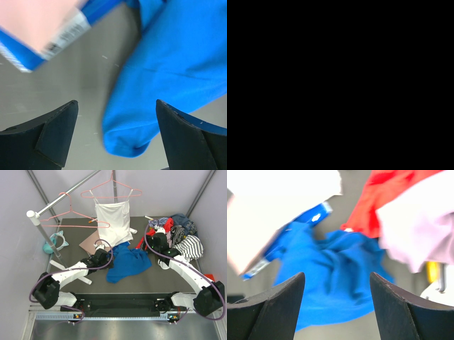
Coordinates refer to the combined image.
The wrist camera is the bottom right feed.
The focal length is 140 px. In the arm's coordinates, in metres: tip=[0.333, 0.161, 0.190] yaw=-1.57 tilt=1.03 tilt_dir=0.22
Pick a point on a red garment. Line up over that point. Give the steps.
Red garment: at (376, 194)
Going straight down, the gripper lands at: (360, 273)
Offset right in the image ≈ 0.036 m
Offset up in the image ≈ 0.149 m
Image right, in the arm's axes = (cos(yaw), sin(yaw)) = (cos(-1.57), sin(-1.57)) = (0.001, -1.000)
Image up, in the arm's axes = (-sin(yaw), cos(yaw)) = (1.000, 0.001)
Move = offset right * image right + offset up * image up = 0.036 * (0.001, -1.000) + 0.149 * (1.000, 0.001) = (0.149, -0.036) m
Goal = tip + move = (0.333, 0.161) + (0.149, -0.036) = (0.482, 0.125) m
Distance to move = sqrt(0.149^2 + (-0.036)^2) = 0.153 m
Lined up before the move (within 0.02 m)? 0.153 >= 0.02, so no
